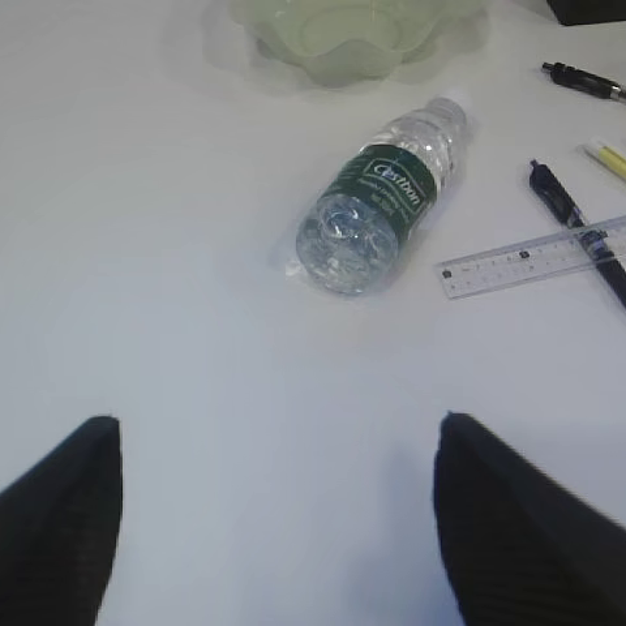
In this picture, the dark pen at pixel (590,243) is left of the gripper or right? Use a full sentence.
In this image, the dark pen at pixel (590,243) sits on the gripper's right.
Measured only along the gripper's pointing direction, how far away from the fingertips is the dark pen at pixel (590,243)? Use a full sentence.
The dark pen at pixel (590,243) lies ahead of the gripper tips, along the gripper axis, by 11.7 in.
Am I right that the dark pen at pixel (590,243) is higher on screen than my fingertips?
Yes.
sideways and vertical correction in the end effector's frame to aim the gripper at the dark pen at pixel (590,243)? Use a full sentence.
Aligning the claw with the dark pen at pixel (590,243) in the gripper frame takes 8.0 in right and 1.8 in down.
